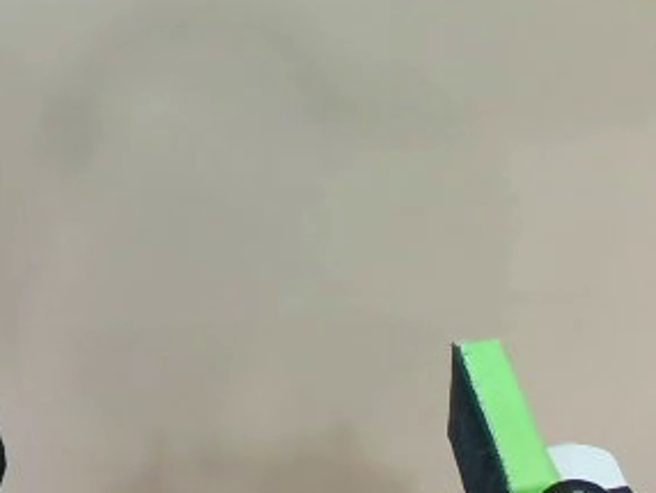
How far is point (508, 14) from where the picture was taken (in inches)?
20.85

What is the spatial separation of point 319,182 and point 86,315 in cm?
16.5

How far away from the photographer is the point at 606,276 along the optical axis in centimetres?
49.1

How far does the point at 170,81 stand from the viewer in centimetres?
52.6

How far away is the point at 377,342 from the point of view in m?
0.49

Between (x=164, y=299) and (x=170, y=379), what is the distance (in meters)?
0.05

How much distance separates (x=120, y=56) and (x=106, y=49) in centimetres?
1.2

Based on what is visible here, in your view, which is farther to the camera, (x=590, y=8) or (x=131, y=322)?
(x=590, y=8)

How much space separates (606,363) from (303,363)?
180mm

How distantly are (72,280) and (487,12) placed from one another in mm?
319

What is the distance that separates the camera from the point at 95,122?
522mm

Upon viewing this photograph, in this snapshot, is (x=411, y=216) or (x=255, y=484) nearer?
(x=255, y=484)

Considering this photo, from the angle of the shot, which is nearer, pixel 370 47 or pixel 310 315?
pixel 310 315

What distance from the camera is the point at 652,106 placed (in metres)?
0.51

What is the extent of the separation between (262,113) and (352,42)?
0.247ft

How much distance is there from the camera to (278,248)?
0.50 meters

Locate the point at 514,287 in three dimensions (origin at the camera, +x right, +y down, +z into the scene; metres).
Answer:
(0.112, 0.026, 0.490)

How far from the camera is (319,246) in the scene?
1.640ft

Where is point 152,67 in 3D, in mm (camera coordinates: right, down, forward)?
(-114, -117, 529)

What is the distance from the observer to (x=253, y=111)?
0.52 m

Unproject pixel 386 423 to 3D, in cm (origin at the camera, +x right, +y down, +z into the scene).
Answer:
(3.5, 10.2, 47.6)
